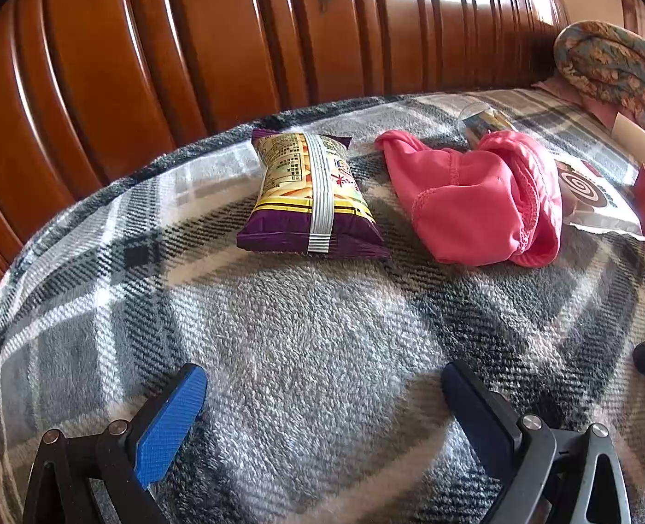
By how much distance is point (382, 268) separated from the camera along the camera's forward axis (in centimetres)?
13.5

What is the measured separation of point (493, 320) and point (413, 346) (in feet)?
0.14

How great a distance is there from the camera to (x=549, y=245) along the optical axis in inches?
4.60

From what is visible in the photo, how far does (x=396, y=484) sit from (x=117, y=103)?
31.0 cm

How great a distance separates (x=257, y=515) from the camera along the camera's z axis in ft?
0.21

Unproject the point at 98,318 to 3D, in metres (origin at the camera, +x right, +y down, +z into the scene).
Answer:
(-0.122, 0.028, 0.114)

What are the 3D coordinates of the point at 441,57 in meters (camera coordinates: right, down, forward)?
(0.177, -0.315, 0.315)

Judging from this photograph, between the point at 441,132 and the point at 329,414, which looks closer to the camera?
the point at 329,414

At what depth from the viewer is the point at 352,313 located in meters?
0.12

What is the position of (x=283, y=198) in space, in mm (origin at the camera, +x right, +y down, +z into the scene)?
(-18, -29, 125)

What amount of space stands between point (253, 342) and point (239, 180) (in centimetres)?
12.9

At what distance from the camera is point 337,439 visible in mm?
84

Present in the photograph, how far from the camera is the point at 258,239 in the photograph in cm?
12.4

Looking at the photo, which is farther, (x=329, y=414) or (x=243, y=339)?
(x=243, y=339)

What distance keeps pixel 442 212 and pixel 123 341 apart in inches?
6.77

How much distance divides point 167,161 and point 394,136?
0.20m

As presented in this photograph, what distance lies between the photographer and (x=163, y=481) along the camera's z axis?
0.07m

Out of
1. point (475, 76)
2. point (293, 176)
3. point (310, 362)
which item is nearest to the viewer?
point (310, 362)

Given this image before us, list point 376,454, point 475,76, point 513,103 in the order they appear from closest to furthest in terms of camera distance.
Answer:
point 376,454, point 513,103, point 475,76

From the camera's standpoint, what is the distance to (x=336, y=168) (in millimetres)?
137

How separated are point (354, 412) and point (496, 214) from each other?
10.6 cm

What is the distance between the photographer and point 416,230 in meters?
0.14
